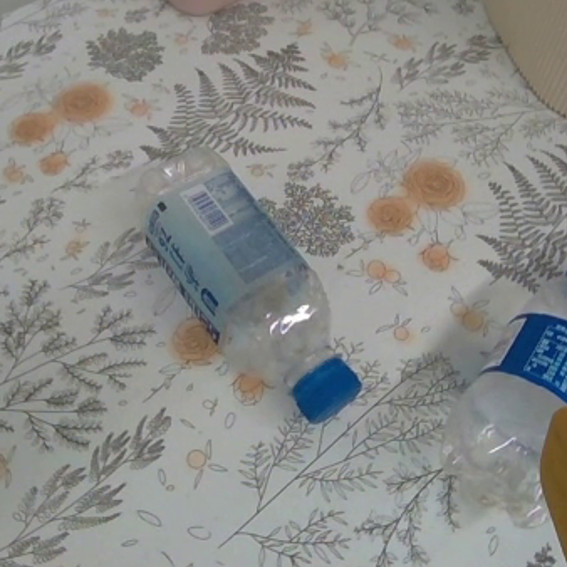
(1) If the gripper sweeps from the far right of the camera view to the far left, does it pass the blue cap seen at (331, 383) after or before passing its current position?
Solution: before
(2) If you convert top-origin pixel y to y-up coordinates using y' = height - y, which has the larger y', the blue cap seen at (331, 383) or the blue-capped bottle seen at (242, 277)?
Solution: the blue-capped bottle
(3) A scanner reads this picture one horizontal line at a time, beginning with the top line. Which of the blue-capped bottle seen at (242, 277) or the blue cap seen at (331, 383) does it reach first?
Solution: the blue-capped bottle
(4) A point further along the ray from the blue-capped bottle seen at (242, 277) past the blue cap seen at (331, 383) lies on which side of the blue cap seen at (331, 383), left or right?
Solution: right
